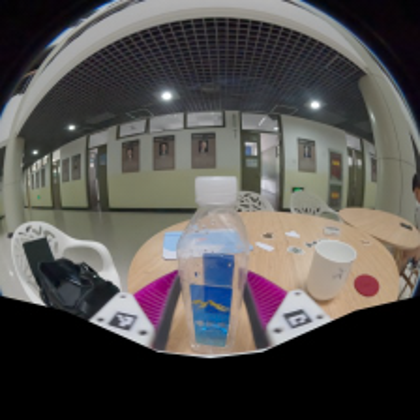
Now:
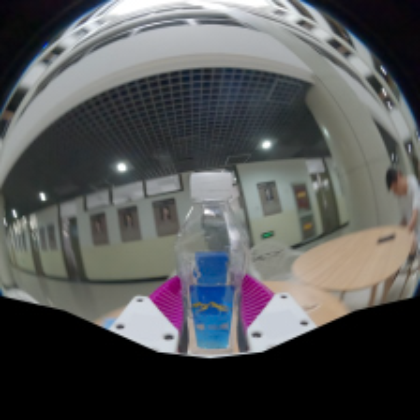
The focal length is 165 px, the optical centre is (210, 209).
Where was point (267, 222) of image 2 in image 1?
[300, 177]
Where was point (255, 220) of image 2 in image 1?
[290, 172]
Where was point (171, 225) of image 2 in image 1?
[207, 159]
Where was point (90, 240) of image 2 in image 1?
[119, 168]
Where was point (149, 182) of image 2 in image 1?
[190, 115]
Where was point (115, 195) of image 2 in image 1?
[152, 125]
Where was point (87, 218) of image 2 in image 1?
[118, 145]
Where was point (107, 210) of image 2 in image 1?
[142, 138]
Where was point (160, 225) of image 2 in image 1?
[196, 158]
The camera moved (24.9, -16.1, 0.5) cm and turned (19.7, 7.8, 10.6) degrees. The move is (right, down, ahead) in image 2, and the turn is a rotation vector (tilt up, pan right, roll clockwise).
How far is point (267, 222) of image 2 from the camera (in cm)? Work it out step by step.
Same point in image 1: (300, 177)
Lens distortion: too large to triangulate
Estimated depth ~ 421.1 cm
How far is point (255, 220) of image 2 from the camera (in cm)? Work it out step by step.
Same point in image 1: (290, 172)
Lens distortion: too large to triangulate
Estimated depth ~ 419.7 cm
